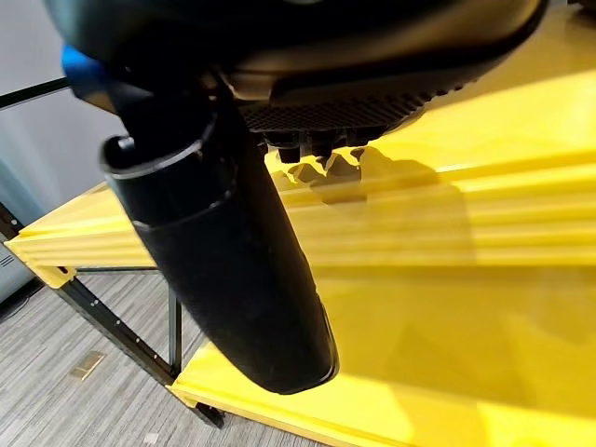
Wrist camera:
Depth estimate for the surface at [304, 327], please.
[a] 1.0 cm
[b] 3.9 cm
[c] 2.0 cm
[d] 7.6 cm
-> [d]
Which is nearer to the camera, would you say: the surface at [214, 329] or the surface at [190, 423]?
[a] the surface at [214, 329]
[b] the surface at [190, 423]
-> [a]
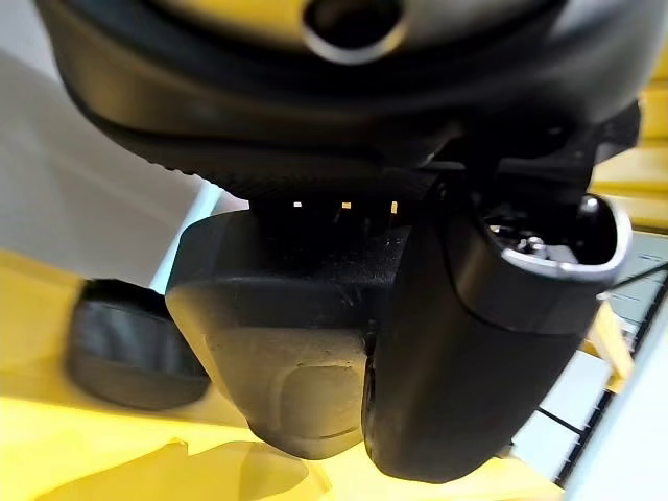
Depth estimate for the surface at [561, 90], please.
[a] 6.7 cm
[b] 4.3 cm
[c] 2.8 cm
[d] 1.8 cm
-> [b]
Which is nearer to the camera, would you say: the surface at [477, 338] or the surface at [315, 473]?
[a] the surface at [315, 473]
[b] the surface at [477, 338]
-> [b]
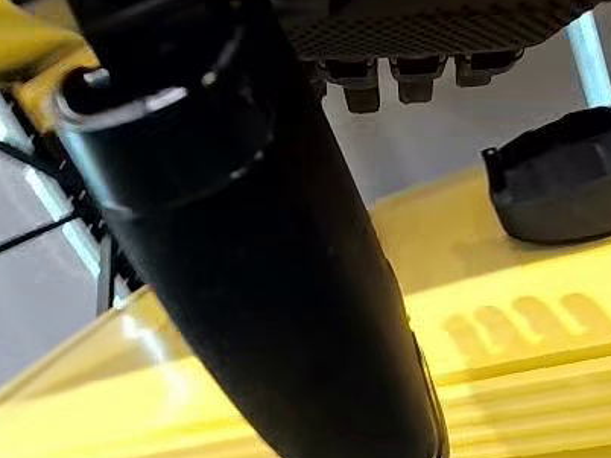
Depth estimate for the surface at [368, 358], please.
[a] 7.0 cm
[b] 10.0 cm
-> [a]
Which is nearer to the camera, would you say: the surface at [582, 388] or the surface at [374, 41]?
[a] the surface at [374, 41]
[b] the surface at [582, 388]
-> [a]
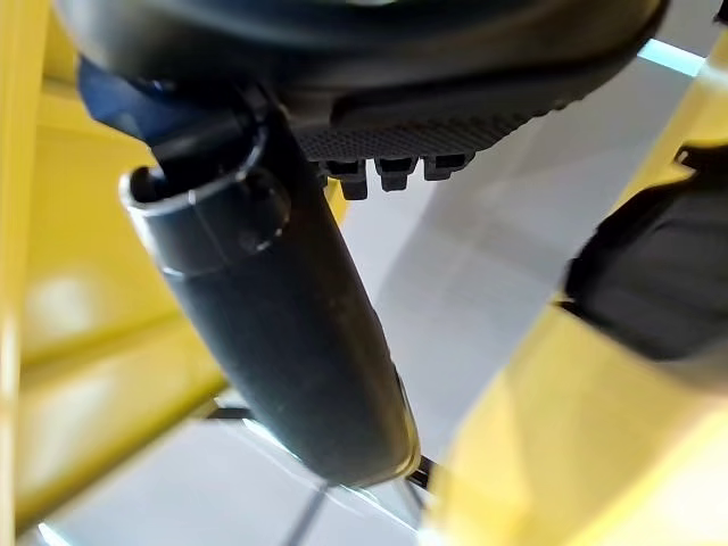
Depth estimate for the surface at [212, 33], please.
[a] 4.2 cm
[b] 7.4 cm
-> [a]
Which is nearer to the camera, would you say: the surface at [75, 127] or the surface at [159, 206]?
[a] the surface at [75, 127]
[b] the surface at [159, 206]
-> [b]
